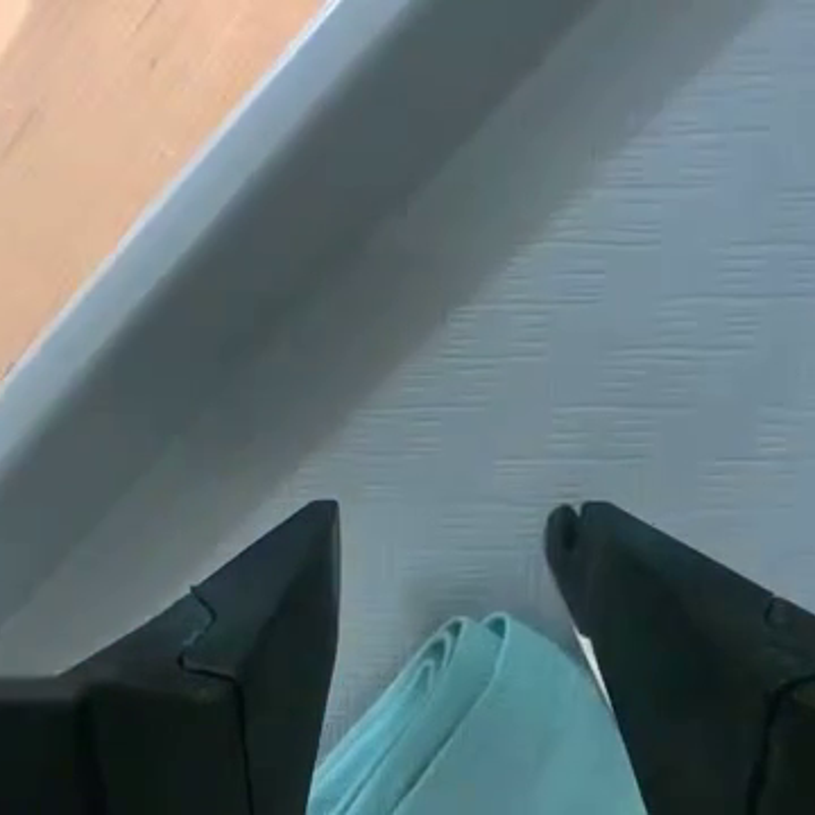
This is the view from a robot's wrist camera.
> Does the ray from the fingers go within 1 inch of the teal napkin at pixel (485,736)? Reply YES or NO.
NO.
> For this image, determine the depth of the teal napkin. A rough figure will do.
The depth is 5 inches.
